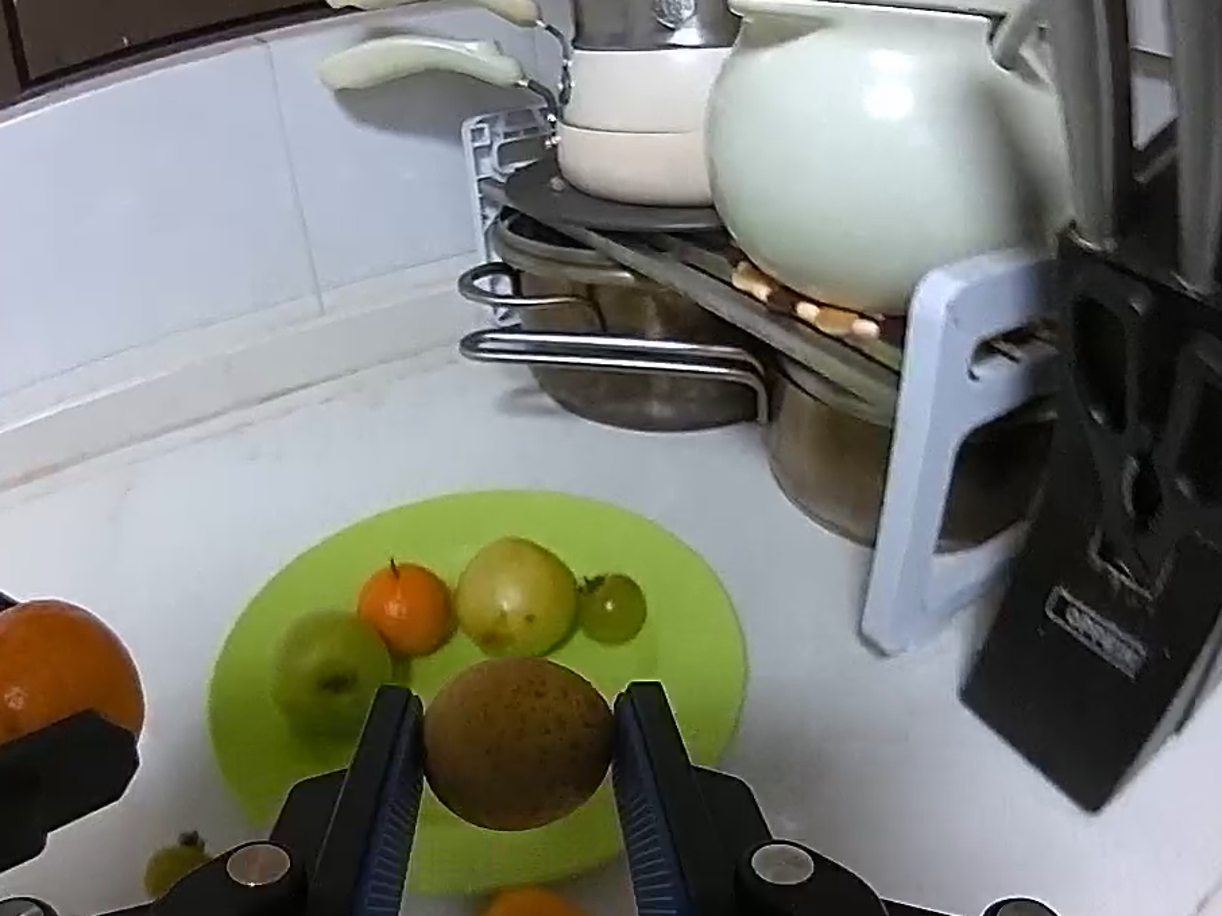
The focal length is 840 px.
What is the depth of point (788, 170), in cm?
27.6
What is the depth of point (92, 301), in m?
0.514
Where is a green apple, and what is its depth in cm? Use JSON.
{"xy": [325, 668], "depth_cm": 30.3}
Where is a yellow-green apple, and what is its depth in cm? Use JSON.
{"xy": [513, 590], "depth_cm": 32.7}
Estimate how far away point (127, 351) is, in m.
0.543
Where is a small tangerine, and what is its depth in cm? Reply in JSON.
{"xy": [403, 602], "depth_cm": 34.3}
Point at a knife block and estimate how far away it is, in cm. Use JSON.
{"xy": [1168, 529], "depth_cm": 19.2}
